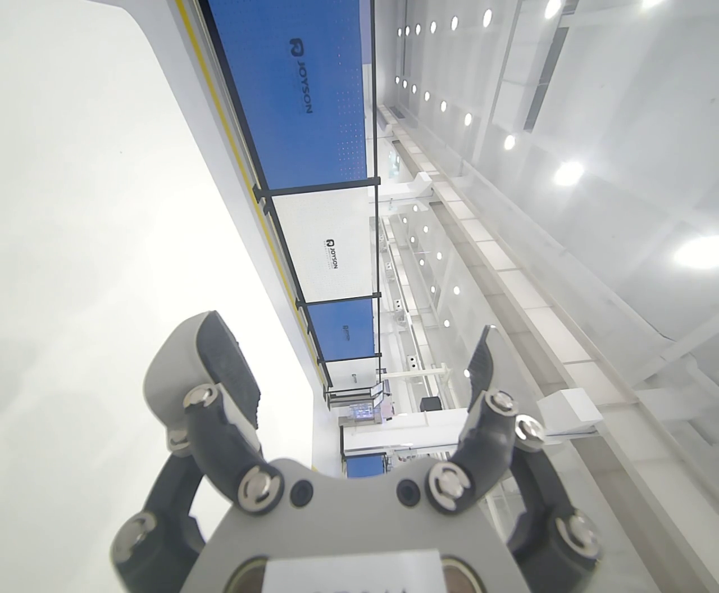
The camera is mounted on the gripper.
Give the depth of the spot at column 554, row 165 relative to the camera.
Approx. 4.12 metres
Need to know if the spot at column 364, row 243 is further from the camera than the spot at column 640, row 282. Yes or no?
No
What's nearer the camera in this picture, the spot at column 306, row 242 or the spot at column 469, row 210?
The spot at column 306, row 242
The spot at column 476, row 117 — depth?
Approx. 5.77 metres
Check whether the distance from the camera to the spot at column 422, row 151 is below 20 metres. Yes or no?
Yes
